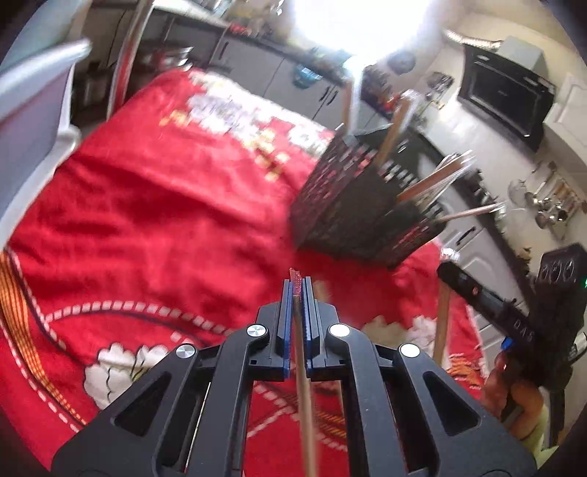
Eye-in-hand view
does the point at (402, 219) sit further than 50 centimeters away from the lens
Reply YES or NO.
NO
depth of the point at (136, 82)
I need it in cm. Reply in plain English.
Relative to the camera, the point at (136, 82) sits at a depth of 43.2 centimeters.
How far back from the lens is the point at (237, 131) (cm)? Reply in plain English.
Along the camera's viewing axis, the point at (237, 131) is 34.5 centimeters out.
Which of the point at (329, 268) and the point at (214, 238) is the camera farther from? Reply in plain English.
Looking at the point at (329, 268) and the point at (214, 238), the one further back is the point at (329, 268).
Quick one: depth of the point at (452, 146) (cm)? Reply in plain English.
The point at (452, 146) is at a depth of 140.0 centimeters.
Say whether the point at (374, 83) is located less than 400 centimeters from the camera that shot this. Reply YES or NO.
YES
